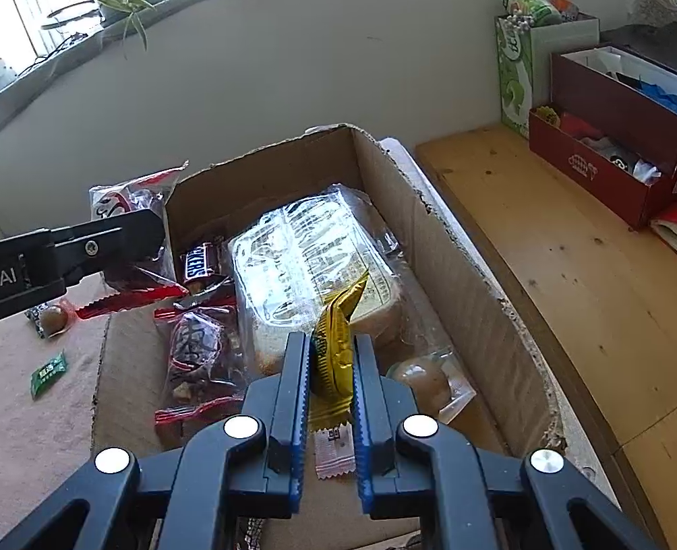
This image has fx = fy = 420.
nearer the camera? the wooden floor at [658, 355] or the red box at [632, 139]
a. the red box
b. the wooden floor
b

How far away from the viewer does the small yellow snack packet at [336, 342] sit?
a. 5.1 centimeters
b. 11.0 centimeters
b

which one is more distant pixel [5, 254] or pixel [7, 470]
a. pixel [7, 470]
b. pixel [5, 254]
a

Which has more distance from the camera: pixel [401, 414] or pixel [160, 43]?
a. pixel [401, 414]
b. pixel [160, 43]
b

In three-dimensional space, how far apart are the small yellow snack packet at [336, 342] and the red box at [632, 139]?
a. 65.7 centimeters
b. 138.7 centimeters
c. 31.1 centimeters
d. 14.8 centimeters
a

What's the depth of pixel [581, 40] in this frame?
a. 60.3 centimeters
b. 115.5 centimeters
a

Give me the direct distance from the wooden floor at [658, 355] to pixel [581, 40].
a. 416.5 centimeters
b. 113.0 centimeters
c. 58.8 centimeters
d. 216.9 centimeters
c

